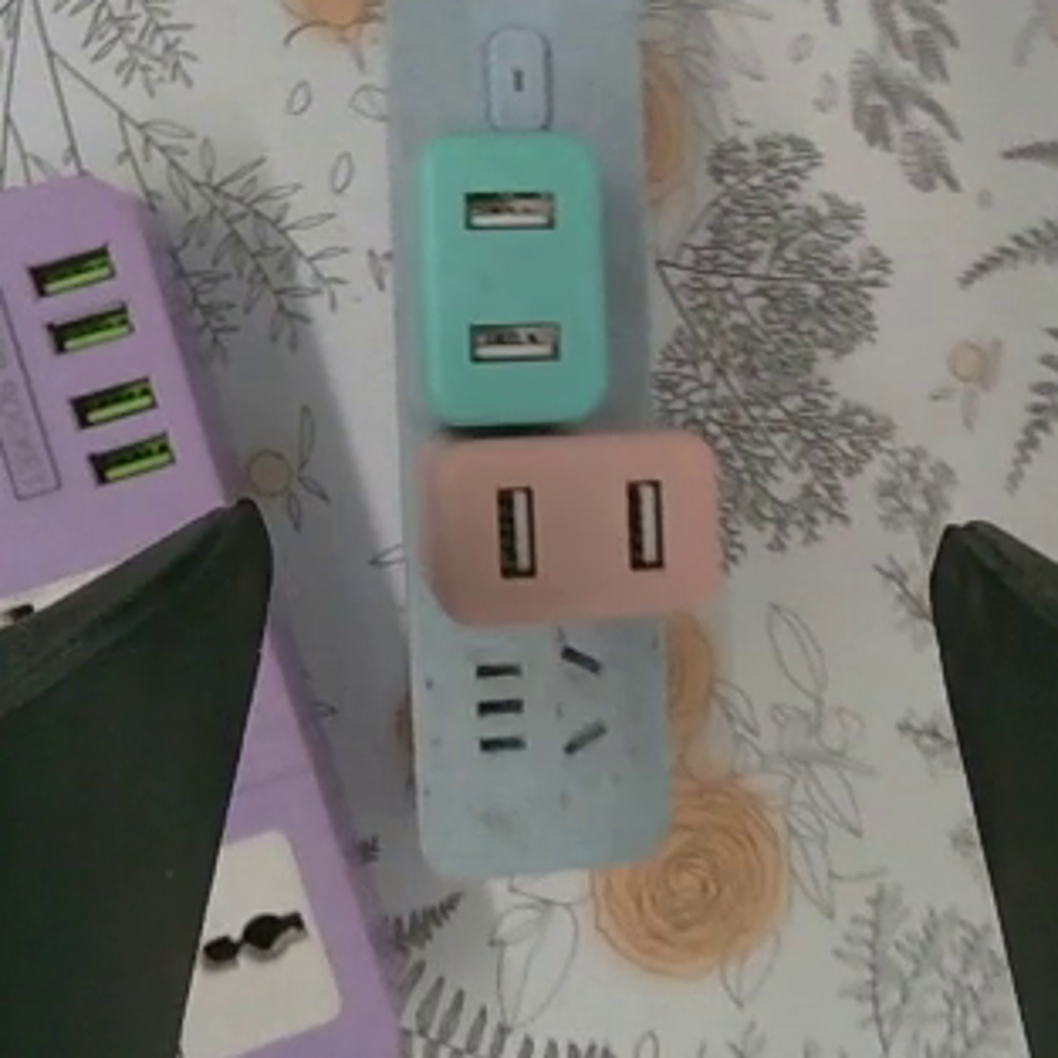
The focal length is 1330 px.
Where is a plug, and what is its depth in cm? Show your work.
Pixel: (508, 204)
Edge pixels: (506, 132), (516, 422)
Apparent size = √((516 − 506)² + (422 − 132)²) = 290 px
Physical size ≈ 4.0 cm
Depth = focal length × physical size / apparent size = 1330 × 4.0 / 290 = 18.3 cm
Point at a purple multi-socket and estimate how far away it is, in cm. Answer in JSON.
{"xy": [18, 349], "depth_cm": 20.9}
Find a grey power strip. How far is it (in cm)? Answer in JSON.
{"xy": [545, 755], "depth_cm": 22.8}
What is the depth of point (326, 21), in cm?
24.8
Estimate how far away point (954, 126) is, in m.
0.27
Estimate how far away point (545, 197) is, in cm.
18.3
